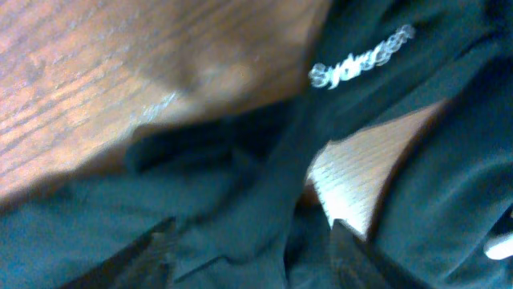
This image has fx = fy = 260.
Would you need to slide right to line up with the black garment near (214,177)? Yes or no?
No.
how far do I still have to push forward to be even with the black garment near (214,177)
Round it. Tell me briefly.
The axial distance from the jaws to the black garment near (214,177) is 0.05 m.
